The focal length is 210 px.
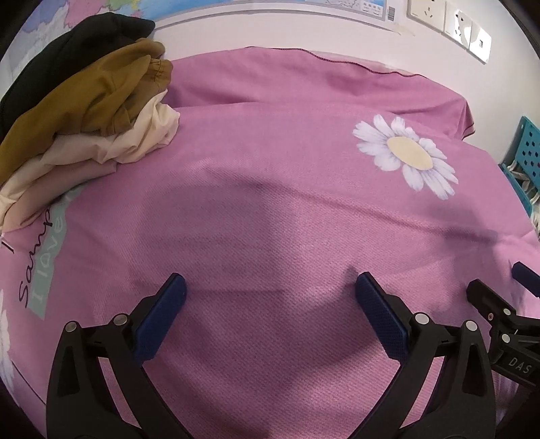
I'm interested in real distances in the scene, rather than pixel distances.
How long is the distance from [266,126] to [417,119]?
30.2 centimetres

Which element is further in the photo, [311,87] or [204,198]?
[311,87]

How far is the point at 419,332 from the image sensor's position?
0.174 ft

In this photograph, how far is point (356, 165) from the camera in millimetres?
172

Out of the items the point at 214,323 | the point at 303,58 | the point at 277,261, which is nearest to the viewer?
the point at 214,323

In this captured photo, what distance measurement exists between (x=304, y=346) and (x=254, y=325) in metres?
0.029

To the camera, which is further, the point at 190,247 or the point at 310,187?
the point at 310,187

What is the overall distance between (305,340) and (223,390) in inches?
1.99

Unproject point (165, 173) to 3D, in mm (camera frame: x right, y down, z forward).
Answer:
(-93, -41, 167)

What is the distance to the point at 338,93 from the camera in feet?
0.877

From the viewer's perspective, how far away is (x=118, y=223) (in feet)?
0.440

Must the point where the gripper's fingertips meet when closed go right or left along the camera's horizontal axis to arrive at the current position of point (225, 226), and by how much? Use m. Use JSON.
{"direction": "left", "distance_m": 0.029}

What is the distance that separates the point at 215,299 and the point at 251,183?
0.293ft

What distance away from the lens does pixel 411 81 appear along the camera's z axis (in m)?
0.238

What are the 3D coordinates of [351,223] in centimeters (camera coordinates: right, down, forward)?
(5.6, 0.3, 13.5)

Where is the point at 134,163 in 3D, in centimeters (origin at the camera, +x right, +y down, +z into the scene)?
(-14.2, -5.8, 17.9)

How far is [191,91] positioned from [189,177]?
203 millimetres

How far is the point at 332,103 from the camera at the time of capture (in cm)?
23.3

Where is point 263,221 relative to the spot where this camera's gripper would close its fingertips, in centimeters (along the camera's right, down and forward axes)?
(-0.4, -3.3, 0.7)

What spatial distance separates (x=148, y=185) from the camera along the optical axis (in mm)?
159

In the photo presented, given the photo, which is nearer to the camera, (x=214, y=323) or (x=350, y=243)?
(x=214, y=323)

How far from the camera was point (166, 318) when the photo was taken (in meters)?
0.081

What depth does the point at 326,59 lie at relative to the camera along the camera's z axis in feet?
0.776

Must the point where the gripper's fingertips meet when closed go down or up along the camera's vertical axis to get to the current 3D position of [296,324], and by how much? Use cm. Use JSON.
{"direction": "down", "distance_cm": 2.1}

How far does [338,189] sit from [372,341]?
0.110 m

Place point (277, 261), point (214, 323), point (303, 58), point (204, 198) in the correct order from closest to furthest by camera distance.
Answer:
point (214, 323), point (277, 261), point (204, 198), point (303, 58)

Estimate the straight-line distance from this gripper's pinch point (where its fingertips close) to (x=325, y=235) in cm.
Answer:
4.4
